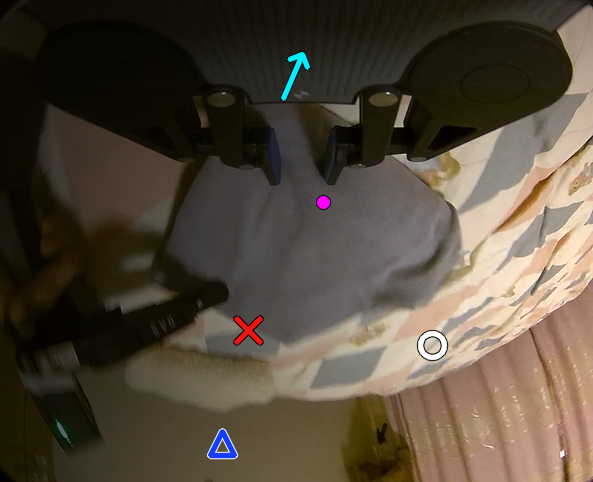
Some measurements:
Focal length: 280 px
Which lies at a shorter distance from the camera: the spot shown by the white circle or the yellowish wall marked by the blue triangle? The spot shown by the white circle
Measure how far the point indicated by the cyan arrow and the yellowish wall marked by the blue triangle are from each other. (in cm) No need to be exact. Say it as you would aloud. One hundred fifty-five centimetres
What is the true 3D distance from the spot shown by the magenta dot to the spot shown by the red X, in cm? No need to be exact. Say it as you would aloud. Twenty-six centimetres
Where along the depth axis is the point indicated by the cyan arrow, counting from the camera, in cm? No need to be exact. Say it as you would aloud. Five centimetres
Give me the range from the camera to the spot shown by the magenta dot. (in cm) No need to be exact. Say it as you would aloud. Seventeen centimetres
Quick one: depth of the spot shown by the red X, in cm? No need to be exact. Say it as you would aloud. Thirty-six centimetres
